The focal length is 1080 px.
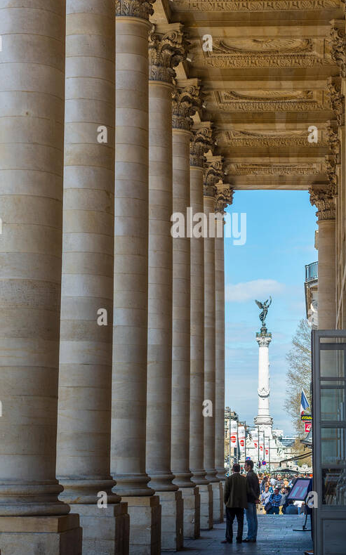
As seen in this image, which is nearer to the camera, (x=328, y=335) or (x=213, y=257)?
(x=328, y=335)

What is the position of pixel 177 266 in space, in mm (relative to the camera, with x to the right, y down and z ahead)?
(198, -437, 43203)

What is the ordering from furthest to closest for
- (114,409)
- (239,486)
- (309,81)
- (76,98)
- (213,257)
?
(213,257) > (309,81) > (239,486) > (114,409) > (76,98)

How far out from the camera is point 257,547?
35.7 m

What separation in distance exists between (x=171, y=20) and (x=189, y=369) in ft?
44.3

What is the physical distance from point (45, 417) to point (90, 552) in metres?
5.64

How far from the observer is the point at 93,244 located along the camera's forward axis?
2389 centimetres

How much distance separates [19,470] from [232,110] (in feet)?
118

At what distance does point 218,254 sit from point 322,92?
1332 cm

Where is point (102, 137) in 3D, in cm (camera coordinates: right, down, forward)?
(-159, -313, 2416)

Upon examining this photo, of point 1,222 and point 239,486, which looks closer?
point 1,222

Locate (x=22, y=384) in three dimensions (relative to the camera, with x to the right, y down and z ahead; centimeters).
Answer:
(-249, 177, 1803)

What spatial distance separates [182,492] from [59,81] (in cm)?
2161

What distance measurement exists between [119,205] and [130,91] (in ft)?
11.1

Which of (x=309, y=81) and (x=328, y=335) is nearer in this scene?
(x=328, y=335)

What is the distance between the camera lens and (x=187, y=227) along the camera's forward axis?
142 ft

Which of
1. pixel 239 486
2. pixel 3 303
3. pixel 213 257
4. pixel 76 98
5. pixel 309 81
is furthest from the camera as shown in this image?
pixel 213 257

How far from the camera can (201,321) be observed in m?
48.4

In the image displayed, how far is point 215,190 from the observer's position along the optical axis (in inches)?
2279

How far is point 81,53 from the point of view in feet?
80.2

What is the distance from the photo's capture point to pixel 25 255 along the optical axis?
1837cm

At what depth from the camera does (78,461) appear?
23022 millimetres

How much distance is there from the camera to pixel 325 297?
201ft
